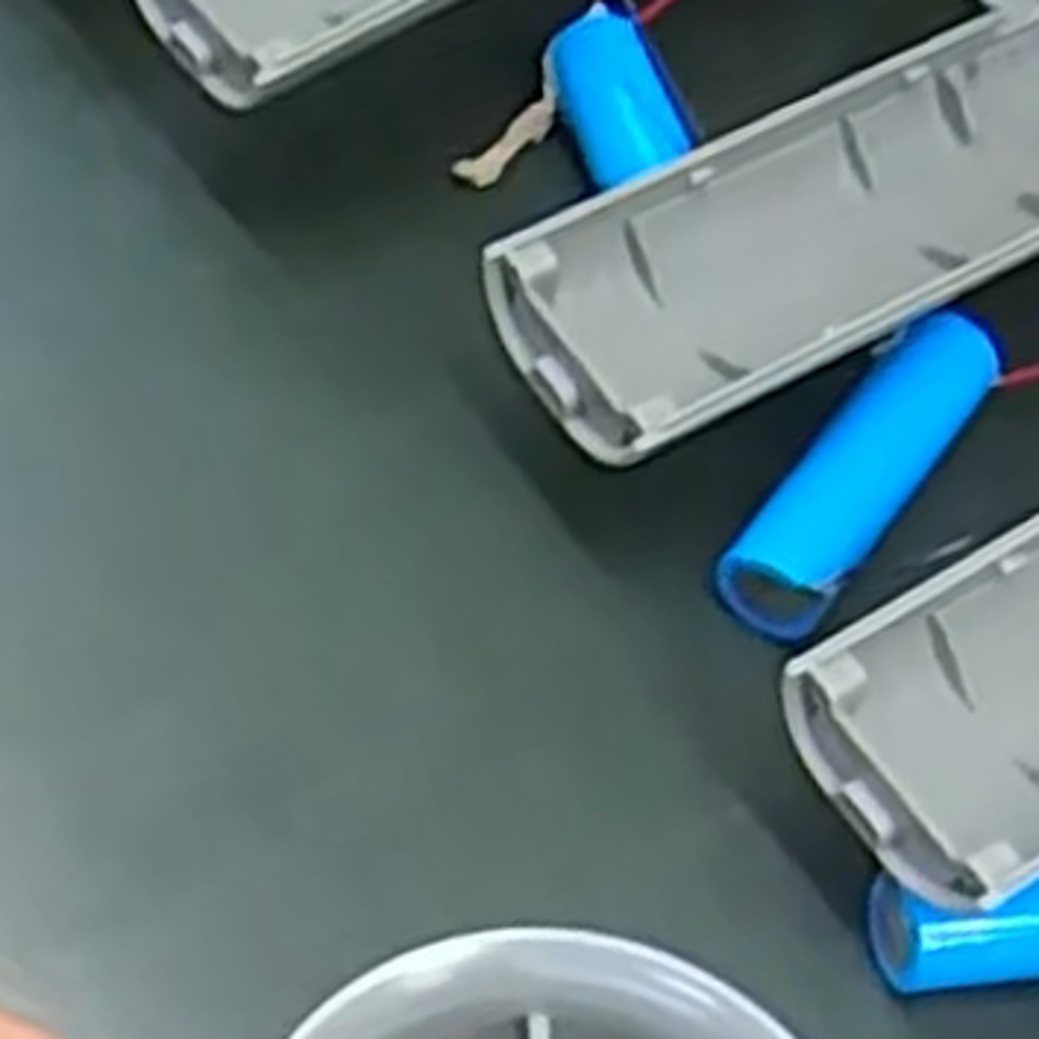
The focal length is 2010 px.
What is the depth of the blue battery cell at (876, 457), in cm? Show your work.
Endpoints: (975, 320), (744, 626)
Physical size ≈ 5.0 cm
Size in pixels = √((975 - 744)² + (626 - 320)²) = 383 px
Distance from the camera = focal length · physical size / size in pixels = 2010 · 5.0 / 383 = 26.2 cm
